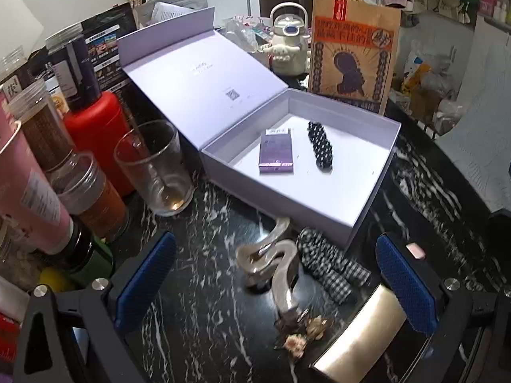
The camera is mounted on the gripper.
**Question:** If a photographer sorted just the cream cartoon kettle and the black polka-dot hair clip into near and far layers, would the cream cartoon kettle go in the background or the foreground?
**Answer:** the background

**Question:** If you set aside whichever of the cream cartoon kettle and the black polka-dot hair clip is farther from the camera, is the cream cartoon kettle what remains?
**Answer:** no

